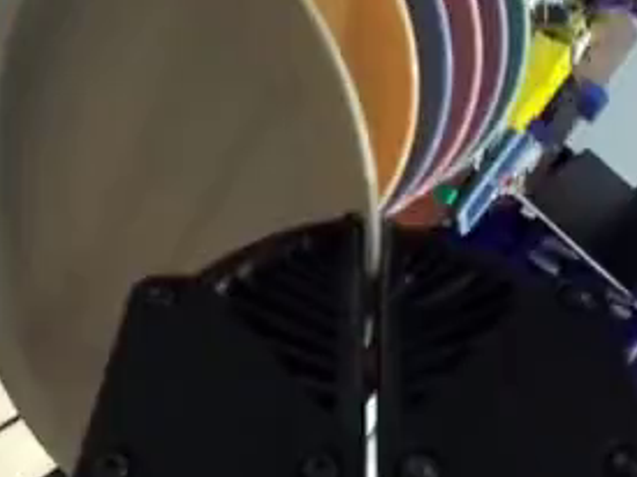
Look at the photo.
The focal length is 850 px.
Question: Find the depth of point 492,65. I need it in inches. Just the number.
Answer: 13.2

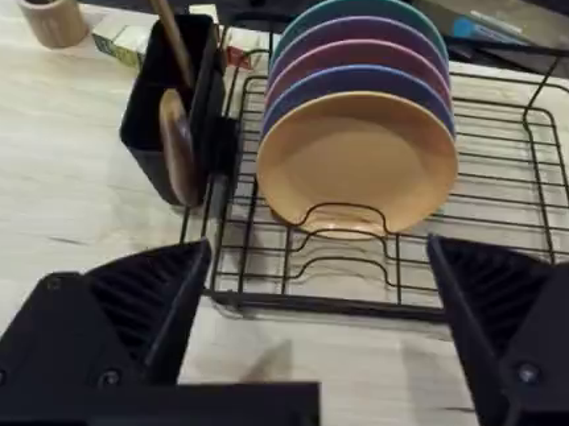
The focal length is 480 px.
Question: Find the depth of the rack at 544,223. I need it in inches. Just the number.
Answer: 20.2

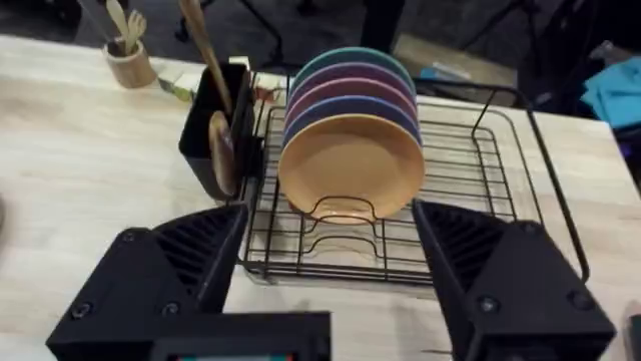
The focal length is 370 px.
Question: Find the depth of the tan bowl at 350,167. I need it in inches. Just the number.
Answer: 17.9

